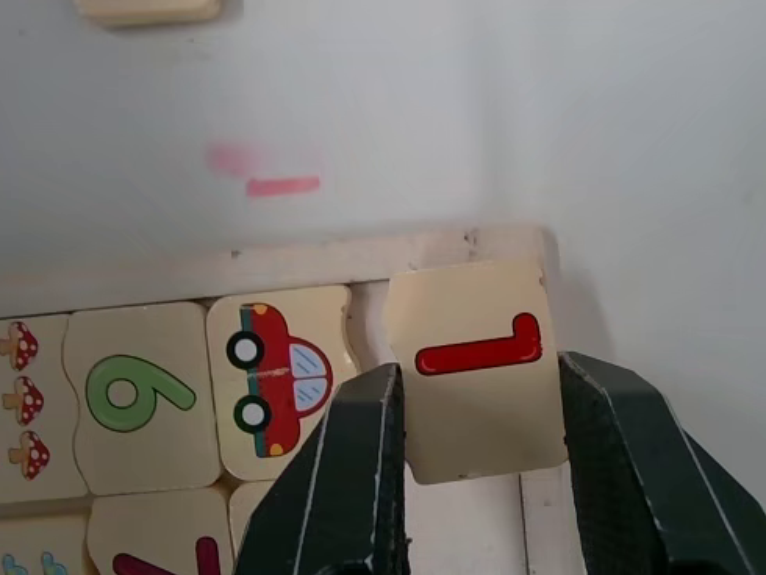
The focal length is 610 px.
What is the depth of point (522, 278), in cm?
10.1
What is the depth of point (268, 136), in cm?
11.7
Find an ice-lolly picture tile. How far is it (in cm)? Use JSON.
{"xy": [135, 360], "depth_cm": 11.6}
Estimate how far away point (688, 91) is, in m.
0.112
